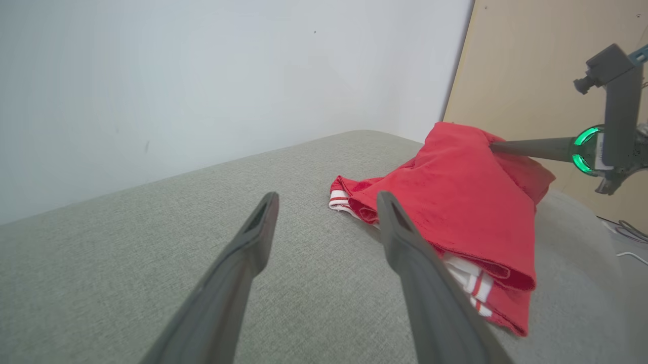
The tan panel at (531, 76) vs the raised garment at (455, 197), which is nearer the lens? raised garment
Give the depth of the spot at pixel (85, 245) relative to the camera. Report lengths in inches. 7.4
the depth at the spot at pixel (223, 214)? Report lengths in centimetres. 23.6
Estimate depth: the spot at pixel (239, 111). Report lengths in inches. 20.0
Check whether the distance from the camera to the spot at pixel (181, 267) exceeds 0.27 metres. No
